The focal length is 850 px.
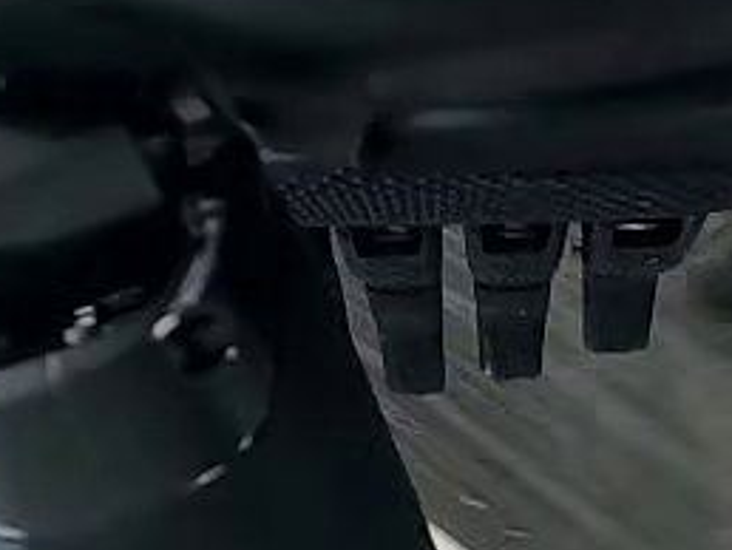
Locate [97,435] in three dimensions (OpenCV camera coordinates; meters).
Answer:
(-0.019, 0.011, 0.060)

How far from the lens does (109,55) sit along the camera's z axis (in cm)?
5.6

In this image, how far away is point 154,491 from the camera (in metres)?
0.062

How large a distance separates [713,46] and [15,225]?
0.047 m

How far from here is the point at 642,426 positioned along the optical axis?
25.20 inches

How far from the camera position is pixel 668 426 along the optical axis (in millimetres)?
630

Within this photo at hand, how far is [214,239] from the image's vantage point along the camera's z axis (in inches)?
2.46

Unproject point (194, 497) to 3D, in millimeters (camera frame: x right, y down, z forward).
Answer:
(-13, 17, 63)

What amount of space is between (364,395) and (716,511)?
24.66 inches

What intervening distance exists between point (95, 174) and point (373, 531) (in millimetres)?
36

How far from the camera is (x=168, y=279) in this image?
0.205 ft

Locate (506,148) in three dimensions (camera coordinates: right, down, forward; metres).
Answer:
(0.010, -0.009, 0.063)

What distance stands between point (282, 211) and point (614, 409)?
627 mm

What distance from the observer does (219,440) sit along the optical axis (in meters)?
0.063

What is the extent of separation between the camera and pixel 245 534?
0.213 feet

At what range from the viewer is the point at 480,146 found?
63 mm

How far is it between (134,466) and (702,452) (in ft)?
2.061

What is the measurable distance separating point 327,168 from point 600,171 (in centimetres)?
2.1
